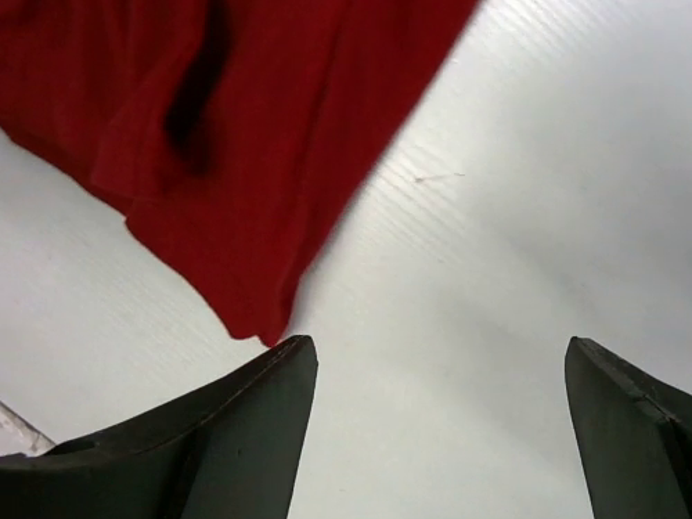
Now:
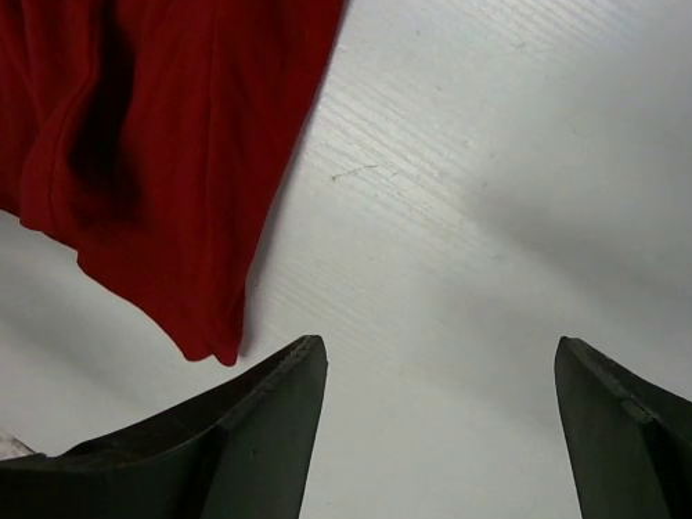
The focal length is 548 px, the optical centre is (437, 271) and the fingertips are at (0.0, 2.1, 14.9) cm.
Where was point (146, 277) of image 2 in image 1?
[202, 250]
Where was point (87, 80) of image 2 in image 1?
[189, 46]
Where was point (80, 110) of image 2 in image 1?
[180, 75]
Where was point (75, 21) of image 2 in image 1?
out of view
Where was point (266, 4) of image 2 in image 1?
[394, 6]
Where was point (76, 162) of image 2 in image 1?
[167, 128]
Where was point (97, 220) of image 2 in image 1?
[176, 187]
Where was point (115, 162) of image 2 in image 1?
[195, 130]
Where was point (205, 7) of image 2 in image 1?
out of view
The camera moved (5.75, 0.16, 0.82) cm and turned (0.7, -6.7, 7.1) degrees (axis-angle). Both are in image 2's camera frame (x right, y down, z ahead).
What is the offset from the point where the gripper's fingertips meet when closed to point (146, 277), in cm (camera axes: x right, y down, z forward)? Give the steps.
In image 1: (202, 250)
Lens distortion: small
Corrected for the turn = (202, 250) rotated by (-0.7, 6.7, -7.1) degrees = (274, 282)
Disparity in x = 274 − 146 = 128 px
Pixels from centre = 274 − 437 = -163 px
Depth = (focal length × move right − pixels from centre × move ahead) / disparity = (548 × 5.75 − (-163) × 0.82) / 128 = (3151 − (-133.66)) / 128 = 3284.66 / 128 = 25.7 cm
Right of the camera ≈ -13.9 cm
Down from the camera ≈ 0.3 cm
From the fingertips = (right, down, depth) − fingertips = (-13.9, 0.3, 25.7) − (0.0, 2.1, 14.9) = (-13.9, -1.8, 10.8) cm
Would the fingertips close on that exact spot? no
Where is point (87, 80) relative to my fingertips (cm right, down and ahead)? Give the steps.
In image 1: (189, 46)
Lens distortion: small
Corrected for the turn = (189, 46) rotated by (-0.7, 6.7, -7.1) degrees = (240, 91)
Disparity in x = 240 − 87 = 153 px
Pixels from centre = 240 − 437 = -197 px
Depth = (focal length × move right − pixels from centre × move ahead) / disparity = (548 × 5.75 − (-197) × 0.82) / 153 = (3151 − (-161.54)) / 153 = 3312.54 / 153 = 21.7 cm
Right of the camera ≈ -14.1 cm
Down from the camera ≈ -7.6 cm
From the fingertips = (right, down, depth) − fingertips = (-14.1, -7.6, 21.7) − (0.0, 2.1, 14.9) = (-14.1, -9.7, 6.8) cm
Would the fingertips close on that exact spot? no
